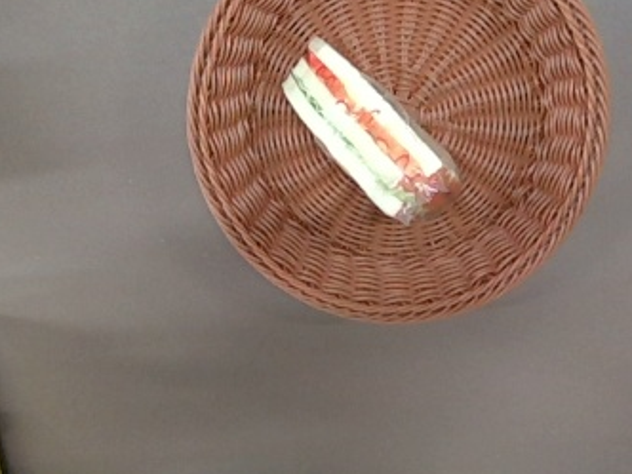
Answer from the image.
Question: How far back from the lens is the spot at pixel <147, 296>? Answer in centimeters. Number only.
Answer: 62.1

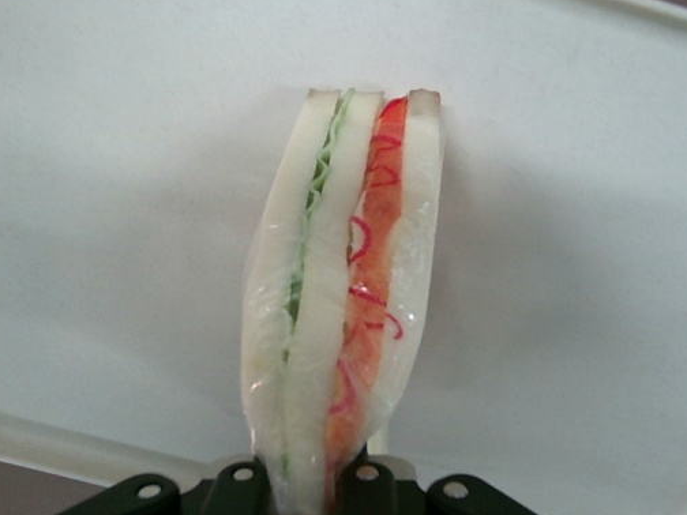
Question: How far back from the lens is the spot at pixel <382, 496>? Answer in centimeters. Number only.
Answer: 10.8

